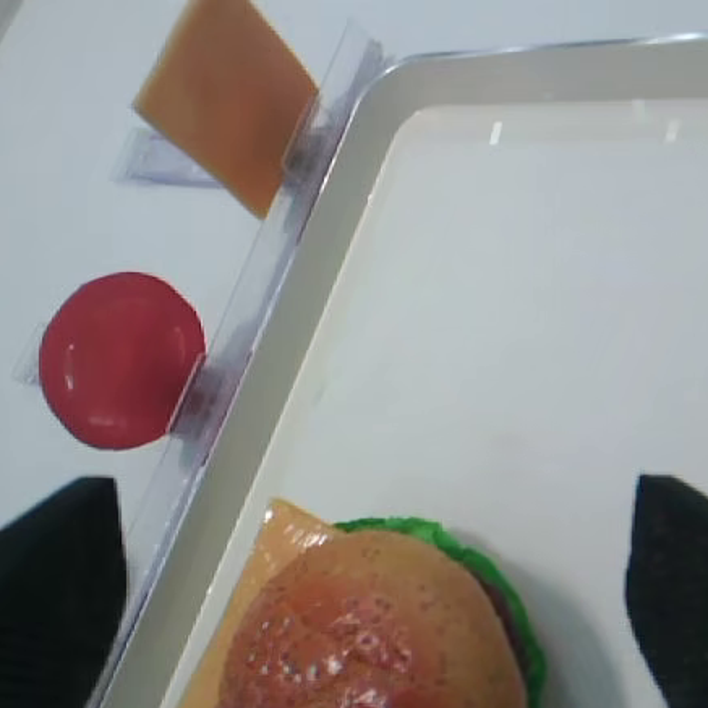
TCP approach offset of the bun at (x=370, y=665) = 5.0 centimetres.
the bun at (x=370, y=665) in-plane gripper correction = Left by 0.1 centimetres and down by 7.3 centimetres.
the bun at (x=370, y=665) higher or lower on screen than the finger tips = Lower.
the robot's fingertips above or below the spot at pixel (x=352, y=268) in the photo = Below.
